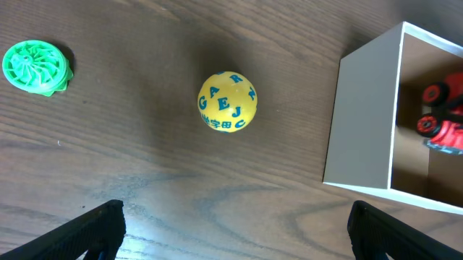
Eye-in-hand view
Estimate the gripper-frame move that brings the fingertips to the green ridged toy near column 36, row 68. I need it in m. 0.189 meters to the left, then 0.027 meters up, then 0.156 meters forward
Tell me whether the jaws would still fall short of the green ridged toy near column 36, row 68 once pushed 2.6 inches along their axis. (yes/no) yes
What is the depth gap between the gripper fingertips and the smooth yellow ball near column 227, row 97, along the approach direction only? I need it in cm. 15.1 centimeters
